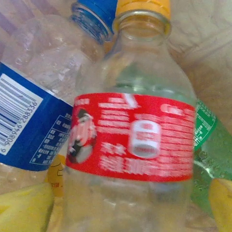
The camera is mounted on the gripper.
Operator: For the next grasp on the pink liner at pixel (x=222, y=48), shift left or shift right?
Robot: right
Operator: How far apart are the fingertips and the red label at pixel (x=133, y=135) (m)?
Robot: around 0.038 m
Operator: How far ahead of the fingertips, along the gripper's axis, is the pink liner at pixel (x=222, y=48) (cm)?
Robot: around 8.5 cm
